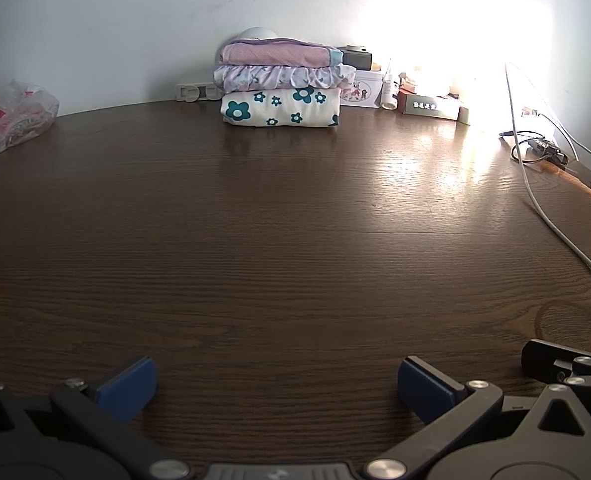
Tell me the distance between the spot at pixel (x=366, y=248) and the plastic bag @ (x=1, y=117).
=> 653 millimetres
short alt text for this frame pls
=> Gripper over a mostly empty tabletop
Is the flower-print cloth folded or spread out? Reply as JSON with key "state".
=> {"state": "folded"}
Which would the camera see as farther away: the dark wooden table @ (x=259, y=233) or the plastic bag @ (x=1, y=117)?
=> the plastic bag
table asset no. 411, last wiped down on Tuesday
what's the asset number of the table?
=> The table's asset number is 411.
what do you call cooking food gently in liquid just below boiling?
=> Simmering
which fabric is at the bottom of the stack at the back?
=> The white one with teal flowers is at the bottom, under the others.
